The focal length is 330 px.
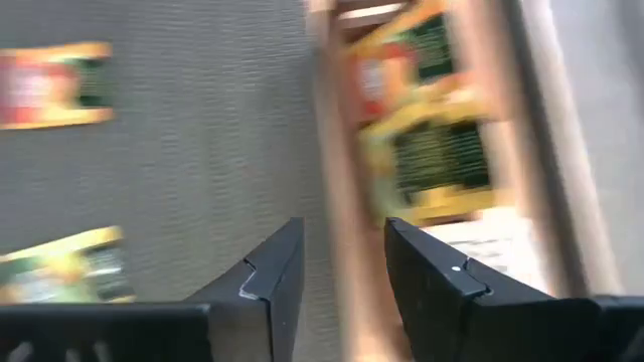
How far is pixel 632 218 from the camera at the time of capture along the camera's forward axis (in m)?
0.274

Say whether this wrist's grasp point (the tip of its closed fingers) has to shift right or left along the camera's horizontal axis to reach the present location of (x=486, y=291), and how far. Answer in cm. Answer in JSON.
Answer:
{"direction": "right", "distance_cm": 2.1}

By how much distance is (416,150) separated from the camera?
8.21 inches

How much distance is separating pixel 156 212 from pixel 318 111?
15.1 centimetres

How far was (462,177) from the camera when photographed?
19.6cm

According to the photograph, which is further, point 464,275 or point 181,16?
point 181,16

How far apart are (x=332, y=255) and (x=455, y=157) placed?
4.66 inches

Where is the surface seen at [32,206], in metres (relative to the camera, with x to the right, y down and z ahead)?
(-0.219, 0.021, 0.248)

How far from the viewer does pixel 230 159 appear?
26.2 cm

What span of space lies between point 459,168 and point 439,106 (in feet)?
0.142

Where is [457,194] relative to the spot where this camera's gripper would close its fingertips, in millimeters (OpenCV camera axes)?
(72, -9, 87)

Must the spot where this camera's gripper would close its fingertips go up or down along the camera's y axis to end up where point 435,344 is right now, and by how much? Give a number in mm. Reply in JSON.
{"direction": "down", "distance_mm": 19}

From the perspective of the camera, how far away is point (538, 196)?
0.863 feet

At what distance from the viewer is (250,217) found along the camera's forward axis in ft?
0.844

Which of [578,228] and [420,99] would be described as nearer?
[420,99]

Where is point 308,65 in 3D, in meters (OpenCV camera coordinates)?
(-0.009, -0.095, 0.275)

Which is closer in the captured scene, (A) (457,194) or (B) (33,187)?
(A) (457,194)

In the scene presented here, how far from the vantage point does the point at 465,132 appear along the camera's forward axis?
0.652 ft

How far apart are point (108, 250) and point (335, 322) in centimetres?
18.2

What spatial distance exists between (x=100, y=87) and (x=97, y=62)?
2.2 cm

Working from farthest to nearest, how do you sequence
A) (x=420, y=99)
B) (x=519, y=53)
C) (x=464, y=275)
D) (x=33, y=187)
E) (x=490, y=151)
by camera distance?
(x=519, y=53), (x=33, y=187), (x=420, y=99), (x=490, y=151), (x=464, y=275)

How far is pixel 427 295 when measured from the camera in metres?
0.076

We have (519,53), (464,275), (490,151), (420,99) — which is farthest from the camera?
(519,53)

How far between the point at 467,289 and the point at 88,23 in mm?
336

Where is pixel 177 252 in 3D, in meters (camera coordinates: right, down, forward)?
(-0.108, 0.056, 0.251)

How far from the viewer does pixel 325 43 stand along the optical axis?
0.278 meters

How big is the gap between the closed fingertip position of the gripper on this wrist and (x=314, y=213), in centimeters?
15.2
